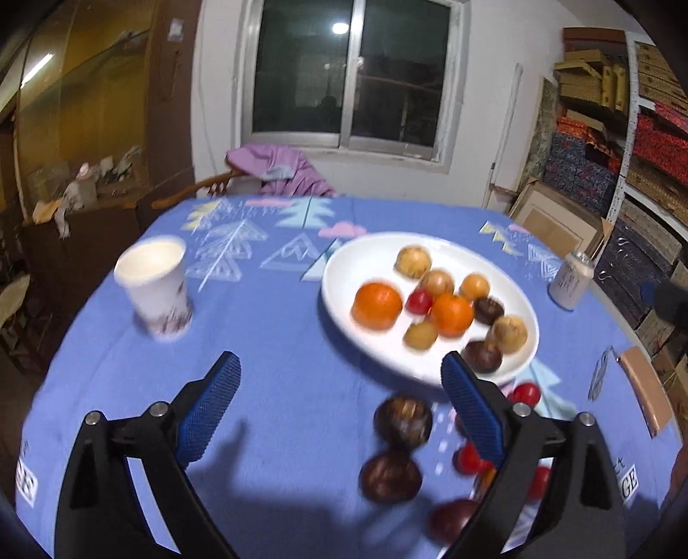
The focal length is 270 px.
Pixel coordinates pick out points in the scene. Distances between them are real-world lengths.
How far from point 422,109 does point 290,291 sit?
4.675 feet

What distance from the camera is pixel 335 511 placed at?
127mm

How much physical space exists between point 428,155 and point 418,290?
137.5 centimetres

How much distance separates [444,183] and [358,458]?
4.854 ft

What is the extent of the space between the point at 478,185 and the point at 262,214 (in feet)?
4.52

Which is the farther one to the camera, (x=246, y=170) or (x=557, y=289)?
(x=246, y=170)

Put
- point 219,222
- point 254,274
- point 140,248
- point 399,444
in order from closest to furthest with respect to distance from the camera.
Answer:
point 399,444 → point 140,248 → point 254,274 → point 219,222

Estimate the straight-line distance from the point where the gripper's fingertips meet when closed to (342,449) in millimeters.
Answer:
94

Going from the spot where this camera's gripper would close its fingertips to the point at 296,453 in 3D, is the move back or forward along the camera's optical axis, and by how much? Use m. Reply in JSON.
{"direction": "forward", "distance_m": 0.030}

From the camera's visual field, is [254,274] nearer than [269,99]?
Yes

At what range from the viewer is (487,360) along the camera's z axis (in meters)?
0.20

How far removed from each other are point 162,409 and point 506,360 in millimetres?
281

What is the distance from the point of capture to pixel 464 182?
4.368 feet

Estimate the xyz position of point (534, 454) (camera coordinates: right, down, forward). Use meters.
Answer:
(0.051, 0.044, 0.044)

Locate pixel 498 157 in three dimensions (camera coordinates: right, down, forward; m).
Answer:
(0.922, -0.734, 1.209)

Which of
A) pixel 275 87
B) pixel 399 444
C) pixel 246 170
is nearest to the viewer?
pixel 399 444

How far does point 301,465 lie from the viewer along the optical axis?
0.15 metres

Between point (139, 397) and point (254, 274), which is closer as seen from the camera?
point (139, 397)

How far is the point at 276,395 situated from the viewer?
7.82 inches

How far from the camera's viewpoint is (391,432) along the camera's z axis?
0.17 meters

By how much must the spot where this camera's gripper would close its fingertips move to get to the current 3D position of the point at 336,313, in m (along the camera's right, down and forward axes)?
(-0.003, -0.008, 0.101)

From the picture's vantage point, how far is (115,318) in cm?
22.4

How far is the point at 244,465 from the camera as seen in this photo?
146 millimetres

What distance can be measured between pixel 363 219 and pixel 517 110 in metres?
1.40

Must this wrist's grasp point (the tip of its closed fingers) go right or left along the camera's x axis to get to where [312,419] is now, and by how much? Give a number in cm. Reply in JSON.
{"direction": "left", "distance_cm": 2.1}

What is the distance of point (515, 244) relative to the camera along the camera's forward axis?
0.49 metres

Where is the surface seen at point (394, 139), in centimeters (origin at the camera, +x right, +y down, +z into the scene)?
(30.5, -80.9, 130.5)
